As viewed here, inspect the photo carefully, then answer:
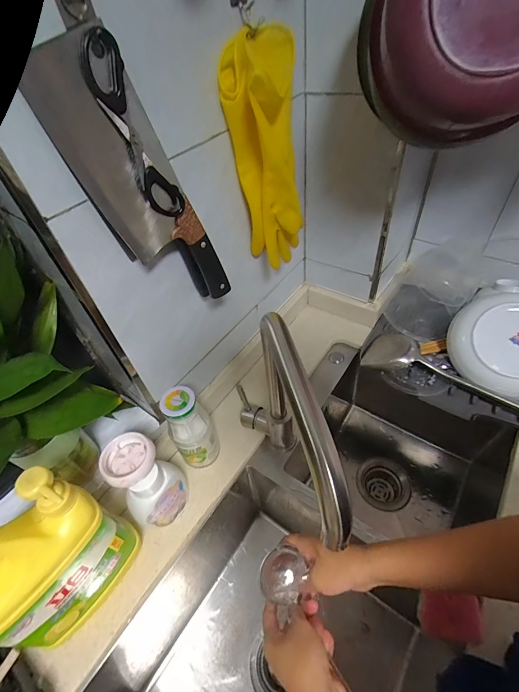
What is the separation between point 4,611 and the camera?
30.9 cm

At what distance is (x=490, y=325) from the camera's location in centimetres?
58.5

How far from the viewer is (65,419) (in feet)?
1.146

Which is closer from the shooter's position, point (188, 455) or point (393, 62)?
point (393, 62)

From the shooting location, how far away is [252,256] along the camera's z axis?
57.5cm

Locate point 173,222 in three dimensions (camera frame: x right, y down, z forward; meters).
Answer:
(-0.097, -0.139, 0.372)

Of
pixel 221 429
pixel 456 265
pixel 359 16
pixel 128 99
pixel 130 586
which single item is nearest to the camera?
pixel 128 99

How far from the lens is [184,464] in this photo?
1.839 ft

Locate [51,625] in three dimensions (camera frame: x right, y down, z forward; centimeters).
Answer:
(-23.0, 30.9, 36.7)

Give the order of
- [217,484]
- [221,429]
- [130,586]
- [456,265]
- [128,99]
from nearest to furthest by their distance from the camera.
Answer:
1. [128,99]
2. [130,586]
3. [217,484]
4. [221,429]
5. [456,265]

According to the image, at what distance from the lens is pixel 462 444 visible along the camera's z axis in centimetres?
73.5

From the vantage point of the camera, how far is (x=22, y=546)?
31.1cm

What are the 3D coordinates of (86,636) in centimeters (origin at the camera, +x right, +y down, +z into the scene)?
(-22.2, 37.2, 42.6)

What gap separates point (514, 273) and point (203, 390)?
67.1cm

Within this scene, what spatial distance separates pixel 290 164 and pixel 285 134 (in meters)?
0.036

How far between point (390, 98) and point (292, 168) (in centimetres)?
13.4

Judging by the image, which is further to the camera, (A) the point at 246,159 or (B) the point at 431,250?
(B) the point at 431,250

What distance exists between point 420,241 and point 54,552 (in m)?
0.831

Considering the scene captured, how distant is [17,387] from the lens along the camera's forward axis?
0.865 ft

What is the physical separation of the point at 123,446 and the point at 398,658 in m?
0.555

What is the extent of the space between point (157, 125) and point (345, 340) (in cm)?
51.2

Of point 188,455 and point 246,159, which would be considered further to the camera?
point 188,455

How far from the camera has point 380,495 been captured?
747mm
